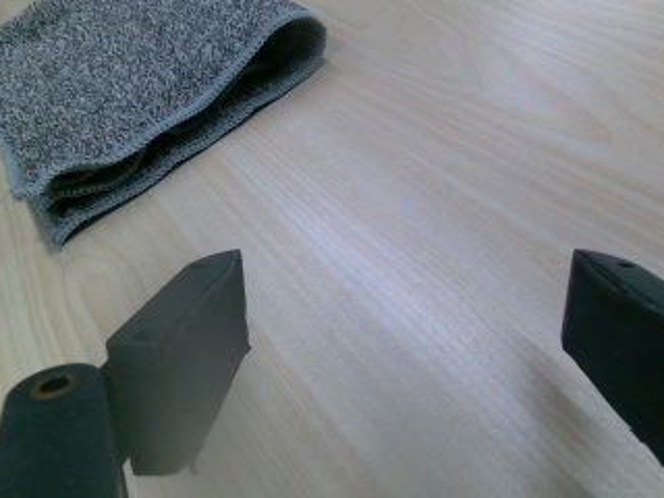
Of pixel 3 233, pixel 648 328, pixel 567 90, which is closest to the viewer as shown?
pixel 648 328

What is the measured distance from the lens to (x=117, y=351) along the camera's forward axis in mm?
64

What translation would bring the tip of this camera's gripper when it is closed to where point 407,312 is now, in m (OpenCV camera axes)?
(0.005, 0.013, 0.023)

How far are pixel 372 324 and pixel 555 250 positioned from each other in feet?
0.200

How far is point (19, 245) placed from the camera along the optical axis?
18.6cm

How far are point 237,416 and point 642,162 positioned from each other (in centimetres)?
15.2

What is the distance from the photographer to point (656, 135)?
0.486 feet

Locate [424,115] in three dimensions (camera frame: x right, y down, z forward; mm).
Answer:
(37, -54, 178)

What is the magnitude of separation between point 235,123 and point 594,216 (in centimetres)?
14.4

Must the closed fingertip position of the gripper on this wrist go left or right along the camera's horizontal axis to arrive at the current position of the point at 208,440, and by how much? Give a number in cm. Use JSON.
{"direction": "left", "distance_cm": 5.1}

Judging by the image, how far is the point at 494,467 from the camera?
10.7cm

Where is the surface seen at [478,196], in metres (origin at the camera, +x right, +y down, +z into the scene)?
(0.050, -0.018, 0.152)

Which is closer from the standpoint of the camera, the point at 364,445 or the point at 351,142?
the point at 364,445

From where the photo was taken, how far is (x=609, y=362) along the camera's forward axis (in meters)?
0.076

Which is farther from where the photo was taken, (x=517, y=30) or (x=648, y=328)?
(x=517, y=30)

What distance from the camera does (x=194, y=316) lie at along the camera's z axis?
7.3 cm

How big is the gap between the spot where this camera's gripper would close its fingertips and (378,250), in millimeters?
38

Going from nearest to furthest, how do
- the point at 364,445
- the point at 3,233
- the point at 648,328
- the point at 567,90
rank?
the point at 648,328, the point at 364,445, the point at 567,90, the point at 3,233

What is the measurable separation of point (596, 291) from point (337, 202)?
0.100 meters

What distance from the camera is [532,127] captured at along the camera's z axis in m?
0.163

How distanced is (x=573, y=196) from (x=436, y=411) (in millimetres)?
84

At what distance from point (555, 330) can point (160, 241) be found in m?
0.137

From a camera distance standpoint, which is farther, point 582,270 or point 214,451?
point 214,451

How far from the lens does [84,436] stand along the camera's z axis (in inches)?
2.09

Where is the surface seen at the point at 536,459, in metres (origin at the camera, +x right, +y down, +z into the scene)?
(0.050, 0.051, 0.106)

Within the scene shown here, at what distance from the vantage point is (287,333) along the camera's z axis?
0.458ft

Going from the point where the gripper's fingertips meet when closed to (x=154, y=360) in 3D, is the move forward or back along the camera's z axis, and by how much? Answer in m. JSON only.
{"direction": "back", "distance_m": 0.047}
